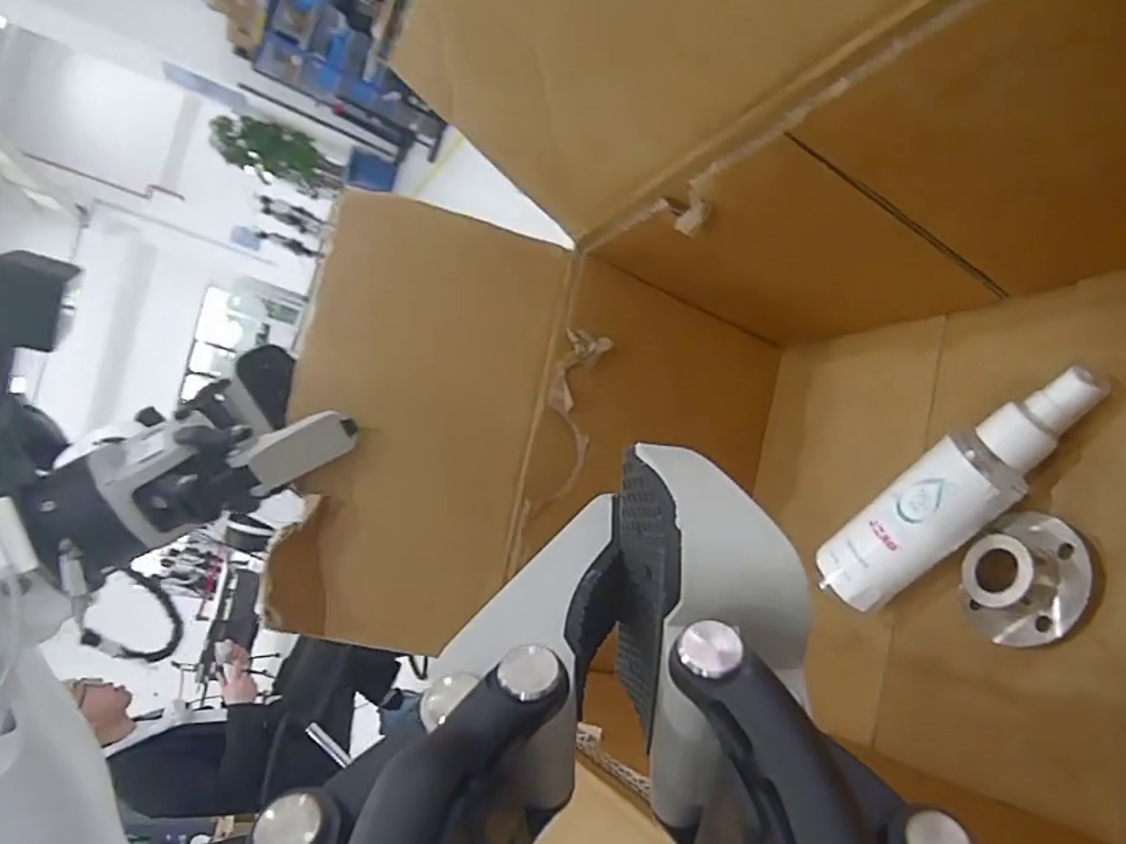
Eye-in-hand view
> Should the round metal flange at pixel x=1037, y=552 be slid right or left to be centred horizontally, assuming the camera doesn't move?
left
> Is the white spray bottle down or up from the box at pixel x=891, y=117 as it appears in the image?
down
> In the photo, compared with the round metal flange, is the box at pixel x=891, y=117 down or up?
up
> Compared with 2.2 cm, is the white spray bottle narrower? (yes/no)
no
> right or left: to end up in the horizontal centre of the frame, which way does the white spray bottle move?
left
